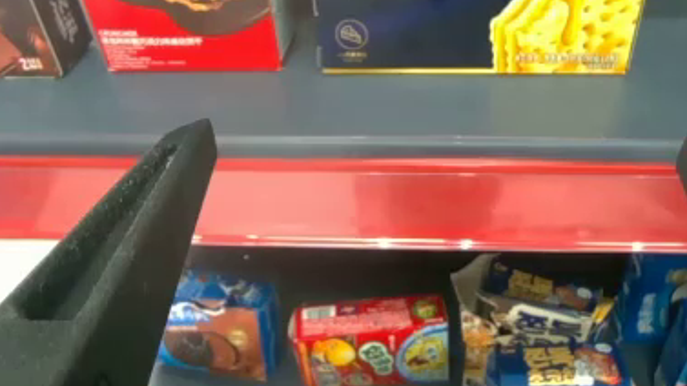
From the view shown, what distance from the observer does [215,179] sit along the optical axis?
0.866 ft

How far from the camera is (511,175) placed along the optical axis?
0.247 meters

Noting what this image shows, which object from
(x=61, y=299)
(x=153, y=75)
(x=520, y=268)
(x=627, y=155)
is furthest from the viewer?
(x=520, y=268)

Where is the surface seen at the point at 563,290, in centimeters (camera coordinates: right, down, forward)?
(18.1, 8.0, 48.2)

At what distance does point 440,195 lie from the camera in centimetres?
25.4

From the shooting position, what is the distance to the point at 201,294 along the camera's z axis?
1.845 feet

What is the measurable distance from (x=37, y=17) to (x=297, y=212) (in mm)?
162

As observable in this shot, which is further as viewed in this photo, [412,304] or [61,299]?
[412,304]

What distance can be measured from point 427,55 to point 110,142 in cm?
15.2

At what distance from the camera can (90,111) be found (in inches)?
11.50

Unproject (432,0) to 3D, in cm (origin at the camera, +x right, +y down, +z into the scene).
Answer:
(4.1, -9.0, 27.5)

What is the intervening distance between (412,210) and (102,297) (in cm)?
18.3

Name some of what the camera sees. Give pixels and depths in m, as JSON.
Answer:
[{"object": "red edge strip", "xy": [436, 192], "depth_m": 0.254}]

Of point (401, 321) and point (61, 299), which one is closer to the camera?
point (61, 299)

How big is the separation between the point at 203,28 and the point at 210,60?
1.8cm

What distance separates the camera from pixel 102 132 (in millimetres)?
277

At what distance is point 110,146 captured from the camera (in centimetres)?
27.5

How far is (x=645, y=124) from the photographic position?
255 mm
